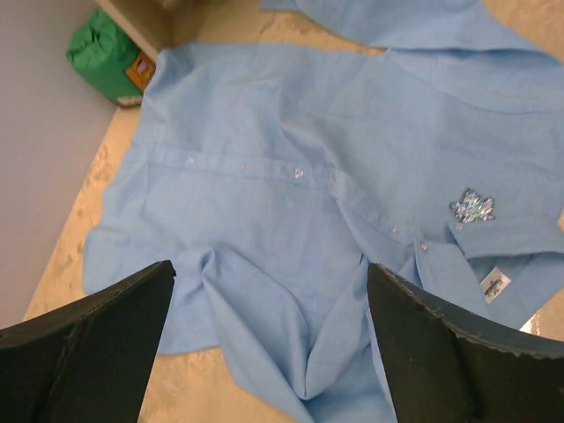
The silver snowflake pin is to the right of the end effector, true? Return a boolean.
true

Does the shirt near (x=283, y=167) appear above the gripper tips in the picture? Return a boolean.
True.

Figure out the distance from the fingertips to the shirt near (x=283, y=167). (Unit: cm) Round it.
The separation between the fingertips and the shirt near (x=283, y=167) measures 31 centimeters.

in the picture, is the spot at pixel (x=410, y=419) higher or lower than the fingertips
The spot at pixel (x=410, y=419) is lower in the picture.

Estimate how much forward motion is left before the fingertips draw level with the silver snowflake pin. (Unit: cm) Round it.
Ignoring sideways offset, the silver snowflake pin is ahead of the fingertips along the tool axis by 16 centimeters.

